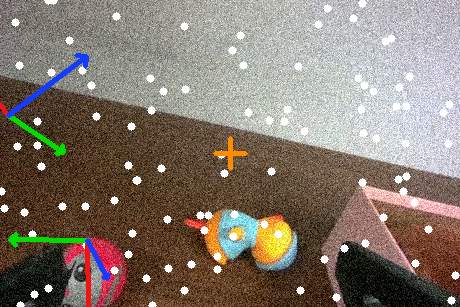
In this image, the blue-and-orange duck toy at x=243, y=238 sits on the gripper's right.
